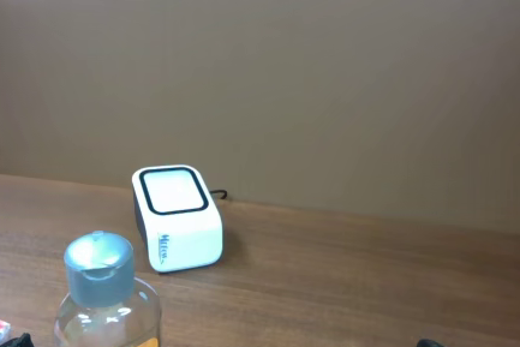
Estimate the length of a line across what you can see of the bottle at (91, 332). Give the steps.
Physical size ~ 5.2 cm
Endpoints: (55, 334), (158, 330)
Size in the image = sqrt((158 - 55)**2 + (334 - 330)**2) = 103 px
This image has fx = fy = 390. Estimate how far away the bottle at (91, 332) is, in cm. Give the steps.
Distance = focal length * physical size / size in the image = 390 * 5.2 / 103 = 19.7 cm
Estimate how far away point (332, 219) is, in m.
0.599
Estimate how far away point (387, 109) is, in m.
0.539
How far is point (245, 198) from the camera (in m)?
0.640
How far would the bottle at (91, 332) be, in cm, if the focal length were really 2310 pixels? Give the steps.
Distance = focal length * physical size / size in the image = 2310 * 5.2 / 103 = 116.6 cm
